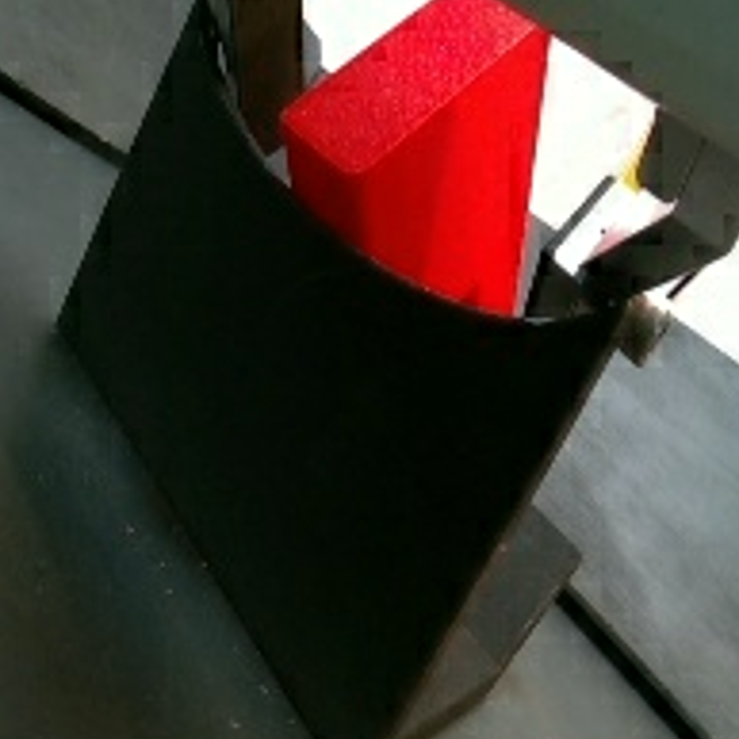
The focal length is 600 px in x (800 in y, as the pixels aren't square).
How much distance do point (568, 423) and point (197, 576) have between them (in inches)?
2.89

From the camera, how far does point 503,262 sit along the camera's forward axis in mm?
174

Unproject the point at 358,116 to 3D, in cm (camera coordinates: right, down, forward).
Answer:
(-0.2, -3.9, 12.3)

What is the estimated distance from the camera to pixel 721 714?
273 millimetres

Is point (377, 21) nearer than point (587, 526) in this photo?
No

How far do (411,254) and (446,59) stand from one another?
3.2 centimetres

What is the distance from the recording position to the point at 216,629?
109 mm

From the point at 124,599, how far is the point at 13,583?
18 mm

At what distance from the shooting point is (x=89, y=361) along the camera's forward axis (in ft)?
0.489

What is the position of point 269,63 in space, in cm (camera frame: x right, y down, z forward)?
(-2.5, -5.7, 14.7)

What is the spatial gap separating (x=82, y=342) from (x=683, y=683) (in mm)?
277

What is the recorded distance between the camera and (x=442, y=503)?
102 millimetres

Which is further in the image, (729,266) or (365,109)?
(729,266)

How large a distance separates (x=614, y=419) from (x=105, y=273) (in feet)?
1.001

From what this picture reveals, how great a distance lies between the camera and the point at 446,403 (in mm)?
103

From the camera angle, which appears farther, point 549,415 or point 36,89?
point 36,89

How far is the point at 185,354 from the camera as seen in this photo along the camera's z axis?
0.134 meters

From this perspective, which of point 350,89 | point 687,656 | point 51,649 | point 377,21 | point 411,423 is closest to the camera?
point 51,649

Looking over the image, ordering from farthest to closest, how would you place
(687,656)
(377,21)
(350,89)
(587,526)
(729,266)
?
(377,21) → (729,266) → (587,526) → (687,656) → (350,89)

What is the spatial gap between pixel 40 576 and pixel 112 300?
2.78 inches

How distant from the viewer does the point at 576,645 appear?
271mm

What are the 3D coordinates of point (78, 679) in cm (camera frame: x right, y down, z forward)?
(-4.0, 3.2, 8.1)

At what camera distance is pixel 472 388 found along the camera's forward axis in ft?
0.333
